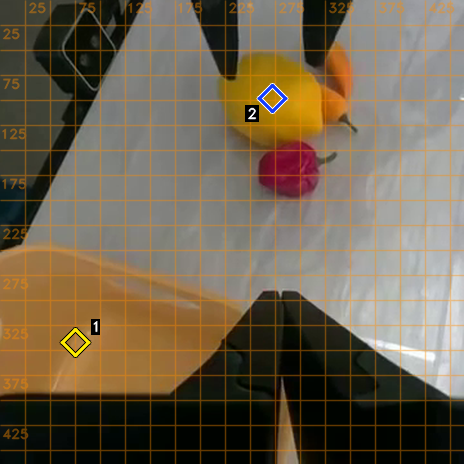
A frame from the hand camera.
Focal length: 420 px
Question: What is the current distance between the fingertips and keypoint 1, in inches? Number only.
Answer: 6.9

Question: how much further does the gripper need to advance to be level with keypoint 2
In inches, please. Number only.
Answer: 5.9

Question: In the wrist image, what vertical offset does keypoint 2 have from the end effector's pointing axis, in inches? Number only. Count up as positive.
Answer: 1.8

